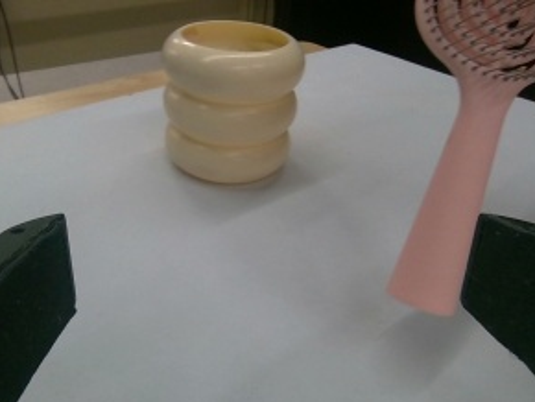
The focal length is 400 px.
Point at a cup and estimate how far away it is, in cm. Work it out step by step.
Location: (231, 102)
Edge pixels: (165, 102), (296, 102)
Size in pixels = 296 - 165 = 131 px
Real size ≈ 9.6 cm
Distance from the camera = focal length * real size / size in pixels = 400 * 9.6 / 131 = 29.3 cm
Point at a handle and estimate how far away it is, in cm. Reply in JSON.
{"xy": [451, 201], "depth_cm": 18.3}
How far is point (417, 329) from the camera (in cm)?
22.1
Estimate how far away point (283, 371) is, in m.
0.197
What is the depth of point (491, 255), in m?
0.086
